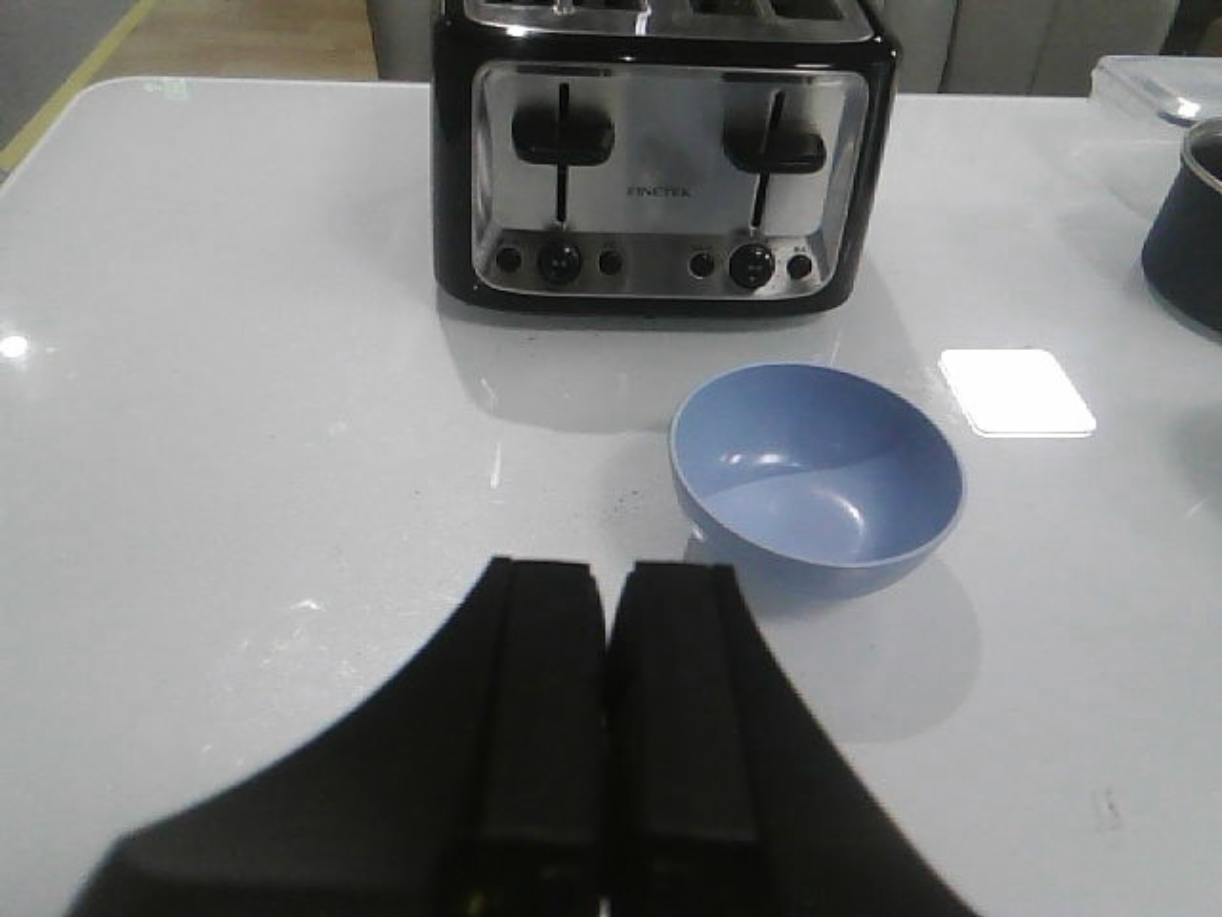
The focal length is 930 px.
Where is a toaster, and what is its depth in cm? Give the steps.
Position in the image: (659, 157)
Opposite edges: (432, 157), (879, 157)
Span in pixels = 879 - 432 = 447 px
Actual span: about 25.4 cm
Depth = focal length * actual span / span in pixels = 930 * 25.4 / 447 = 52.8 cm
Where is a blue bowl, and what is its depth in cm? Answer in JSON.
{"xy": [821, 486], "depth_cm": 48.4}
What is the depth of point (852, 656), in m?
0.418
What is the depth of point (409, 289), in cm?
61.1
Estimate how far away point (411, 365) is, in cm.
55.2
